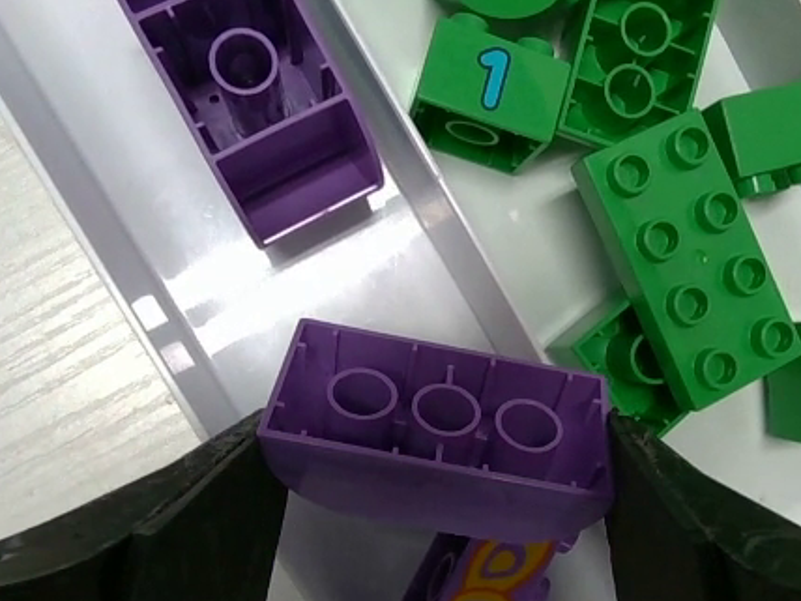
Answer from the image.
Of the two objects the purple lego at pixel (225, 30) and the tray at pixel (29, 27), the closer one to the fingertips is the purple lego.
The horizontal direction the purple brick at pixel (474, 588) must move in the image to reach the purple lego at pixel (225, 30) is left.
Looking at the image, the purple lego at pixel (225, 30) is positioned relative to the purple brick at pixel (474, 588) in this vertical direction: up.
